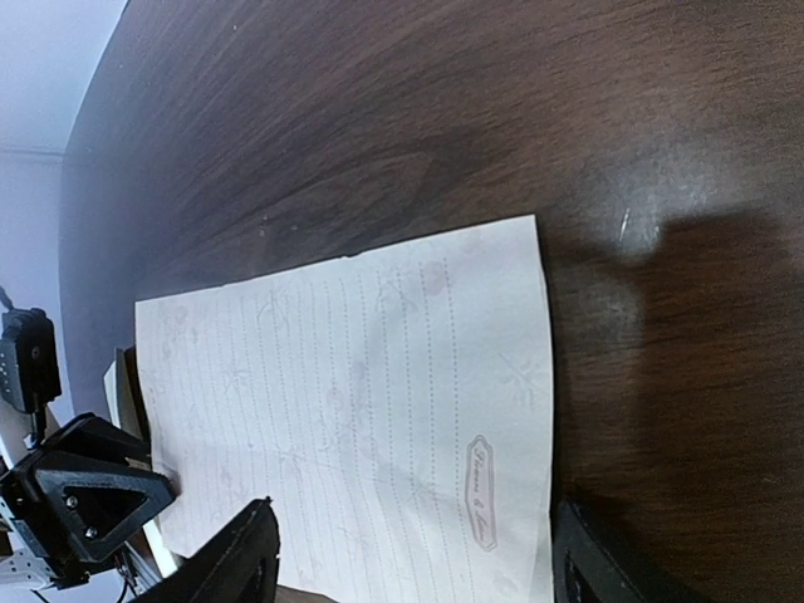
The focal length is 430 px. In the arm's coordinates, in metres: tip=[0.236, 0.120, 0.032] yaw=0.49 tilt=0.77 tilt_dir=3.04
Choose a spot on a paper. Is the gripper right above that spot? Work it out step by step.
Paper: pixel (369, 390)
Spot straight below the gripper: (460, 496)
Gap right in the image ≈ -0.033 m
Gap up in the image ≈ 0.027 m
Image right, in the arm's axes = (cos(yaw), sin(yaw)) = (cos(0.49), sin(0.49)) = (0.882, 0.471)
Image up, in the arm's axes = (-sin(yaw), cos(yaw)) = (-0.471, 0.882)
Move = gap right × image right + gap up × image up = -0.033 × (0.882, 0.471) + 0.027 × (-0.471, 0.882) = (-0.042, 0.008) m
Target = tip + move = (0.236, 0.120) + (-0.042, 0.008) = (0.194, 0.128) m
Length of the move = √((-0.042)² + 0.008²) = 0.043 m
Lined up (within 0.02 m)? 0.043 ≥ 0.02, so no
